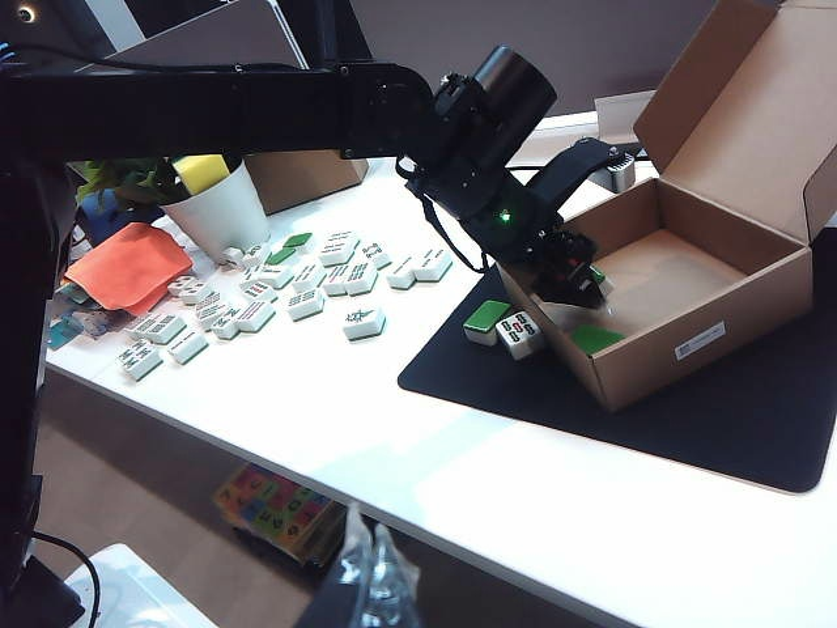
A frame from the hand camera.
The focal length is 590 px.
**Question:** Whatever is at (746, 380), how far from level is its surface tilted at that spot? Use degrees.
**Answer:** 1

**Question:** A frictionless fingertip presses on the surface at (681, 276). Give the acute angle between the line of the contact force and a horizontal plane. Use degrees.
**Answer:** 90

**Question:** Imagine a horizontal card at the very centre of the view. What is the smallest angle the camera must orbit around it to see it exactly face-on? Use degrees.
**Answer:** 58

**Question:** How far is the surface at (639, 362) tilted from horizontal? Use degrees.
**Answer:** 88

